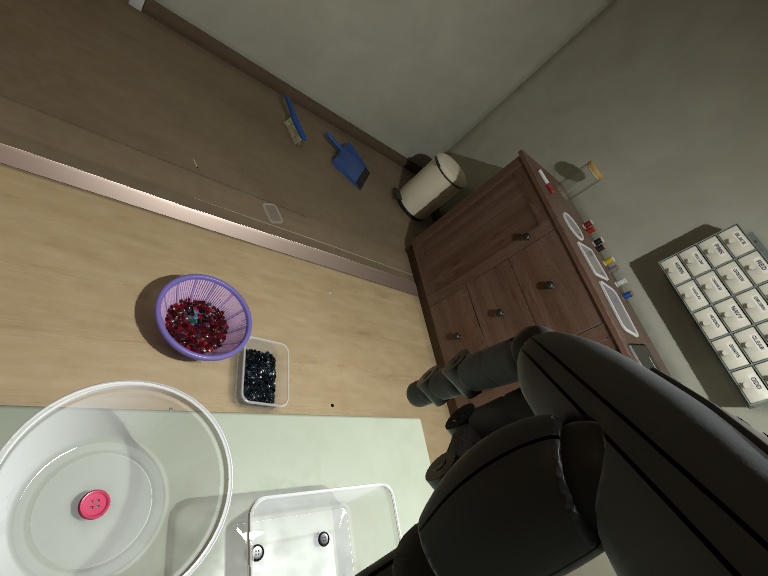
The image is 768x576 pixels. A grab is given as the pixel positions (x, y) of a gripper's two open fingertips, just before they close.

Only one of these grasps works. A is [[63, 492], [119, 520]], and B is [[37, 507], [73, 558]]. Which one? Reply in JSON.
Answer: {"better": "A", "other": "misses"}

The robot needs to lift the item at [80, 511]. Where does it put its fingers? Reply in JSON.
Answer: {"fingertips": [[76, 481], [109, 528]]}

